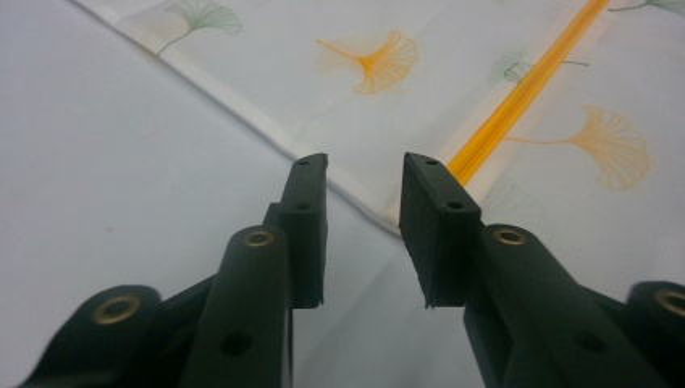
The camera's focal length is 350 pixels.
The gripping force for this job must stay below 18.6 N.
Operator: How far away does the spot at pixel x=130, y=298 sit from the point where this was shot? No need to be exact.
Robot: 6 cm
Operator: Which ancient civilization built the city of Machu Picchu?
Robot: The Inca
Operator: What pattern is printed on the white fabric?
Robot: It has fan-shaped leaves printed in yellow-orange and green.
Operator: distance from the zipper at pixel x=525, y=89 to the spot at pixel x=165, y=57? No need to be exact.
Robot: 22 cm
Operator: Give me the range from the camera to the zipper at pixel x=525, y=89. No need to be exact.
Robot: 20 cm
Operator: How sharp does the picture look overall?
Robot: Somewhat soft and grainy
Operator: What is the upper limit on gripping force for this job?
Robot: 18.6 N
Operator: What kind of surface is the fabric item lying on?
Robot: It is lying on a plain, pale, flat surface.
